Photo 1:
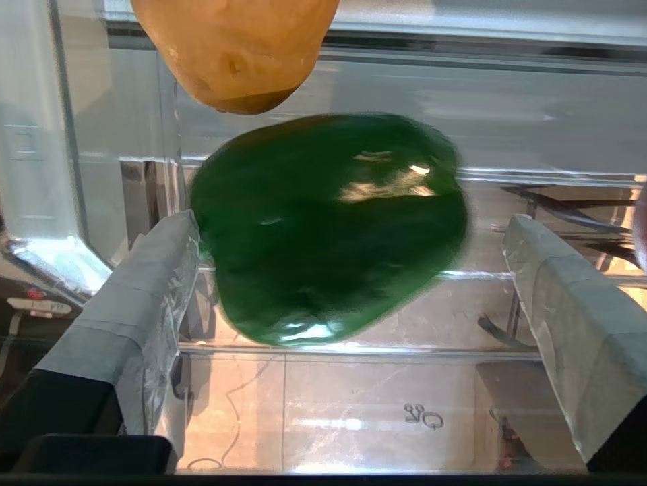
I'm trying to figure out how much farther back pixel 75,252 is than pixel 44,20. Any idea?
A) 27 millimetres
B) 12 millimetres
A)
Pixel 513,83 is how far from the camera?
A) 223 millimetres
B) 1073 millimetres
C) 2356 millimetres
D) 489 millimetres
A)
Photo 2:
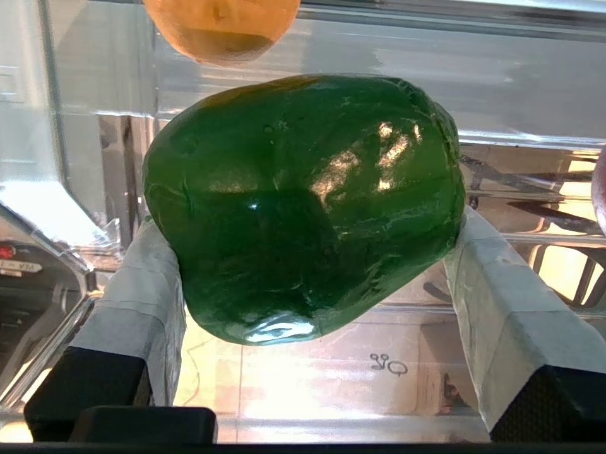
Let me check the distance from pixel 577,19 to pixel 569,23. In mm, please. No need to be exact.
4 millimetres.
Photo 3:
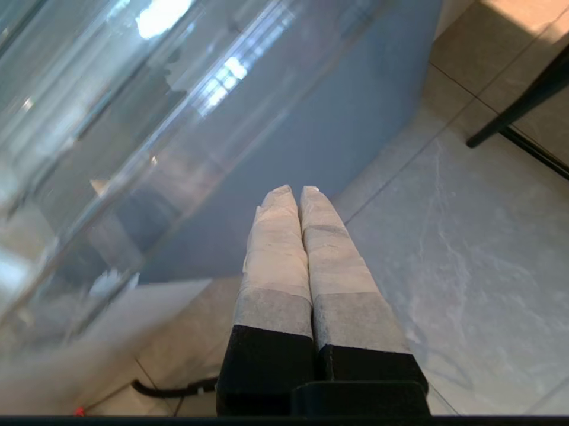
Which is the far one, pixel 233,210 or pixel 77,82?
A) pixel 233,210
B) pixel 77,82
A)
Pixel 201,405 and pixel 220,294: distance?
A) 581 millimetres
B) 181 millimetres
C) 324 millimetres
C)
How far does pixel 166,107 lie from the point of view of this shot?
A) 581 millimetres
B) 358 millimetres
B)
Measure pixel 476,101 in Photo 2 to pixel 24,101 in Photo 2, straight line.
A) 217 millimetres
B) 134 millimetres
A)
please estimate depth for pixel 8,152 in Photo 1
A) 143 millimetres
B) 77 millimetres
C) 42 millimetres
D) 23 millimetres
A)
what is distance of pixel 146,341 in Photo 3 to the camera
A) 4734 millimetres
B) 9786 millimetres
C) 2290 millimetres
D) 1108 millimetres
D)
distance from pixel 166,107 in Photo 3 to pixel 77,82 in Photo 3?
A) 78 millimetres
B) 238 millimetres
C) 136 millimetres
A)
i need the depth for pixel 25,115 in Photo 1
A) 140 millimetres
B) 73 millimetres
A)
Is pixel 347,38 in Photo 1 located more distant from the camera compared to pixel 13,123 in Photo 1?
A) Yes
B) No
A)
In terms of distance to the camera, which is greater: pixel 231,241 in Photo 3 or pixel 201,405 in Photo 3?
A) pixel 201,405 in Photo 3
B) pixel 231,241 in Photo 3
A)
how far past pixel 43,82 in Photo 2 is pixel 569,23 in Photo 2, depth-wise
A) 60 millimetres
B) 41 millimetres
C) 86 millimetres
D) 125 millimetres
C)
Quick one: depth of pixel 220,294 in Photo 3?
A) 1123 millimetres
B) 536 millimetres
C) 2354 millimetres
A)
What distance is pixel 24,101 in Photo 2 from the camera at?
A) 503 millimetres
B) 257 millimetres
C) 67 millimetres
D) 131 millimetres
D)
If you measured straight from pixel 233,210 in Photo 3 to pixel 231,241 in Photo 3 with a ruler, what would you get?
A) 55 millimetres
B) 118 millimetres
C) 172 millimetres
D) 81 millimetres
B)
